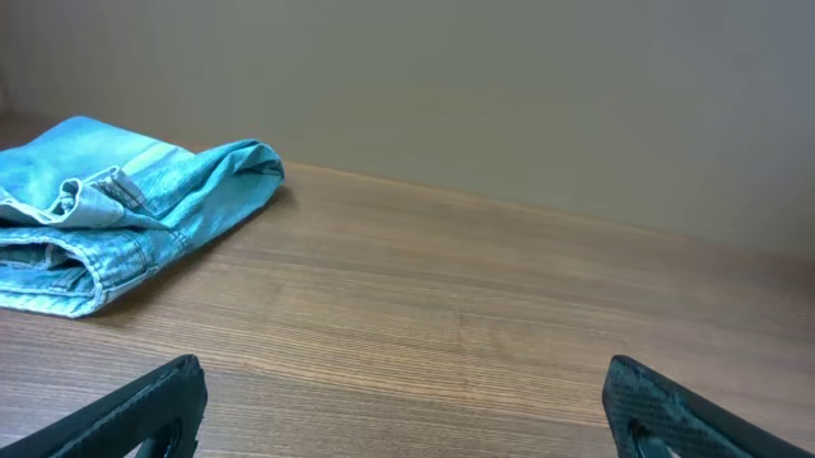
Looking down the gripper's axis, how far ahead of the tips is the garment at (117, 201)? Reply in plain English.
Roughly 216 mm ahead of the tips.
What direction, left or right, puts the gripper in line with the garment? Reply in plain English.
Hmm, left.
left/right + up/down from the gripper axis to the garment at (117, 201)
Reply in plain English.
The gripper should go 220 mm to the left and 45 mm down.
